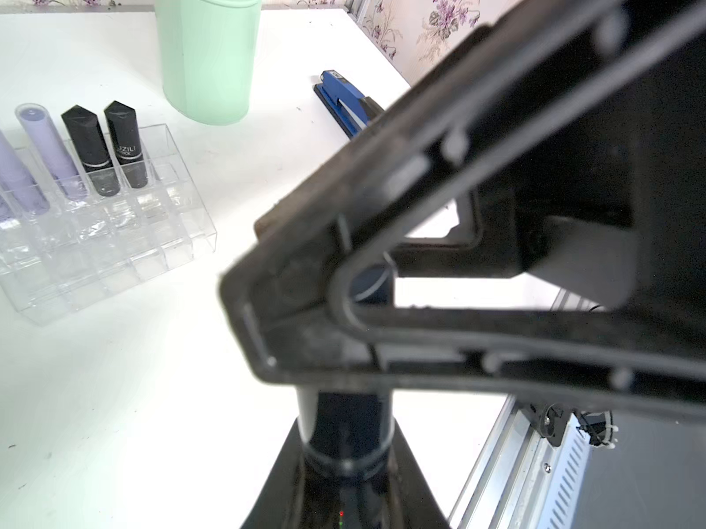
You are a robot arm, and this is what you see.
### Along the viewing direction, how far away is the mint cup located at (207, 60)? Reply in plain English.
The mint cup located at (207, 60) is at a depth of 312 mm.

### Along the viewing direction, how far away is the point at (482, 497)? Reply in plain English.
The point at (482, 497) is at a depth of 327 mm.

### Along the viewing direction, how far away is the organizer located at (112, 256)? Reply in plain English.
The organizer located at (112, 256) is at a depth of 271 mm.

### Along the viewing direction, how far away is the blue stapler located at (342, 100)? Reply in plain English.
The blue stapler located at (342, 100) is at a depth of 469 mm.

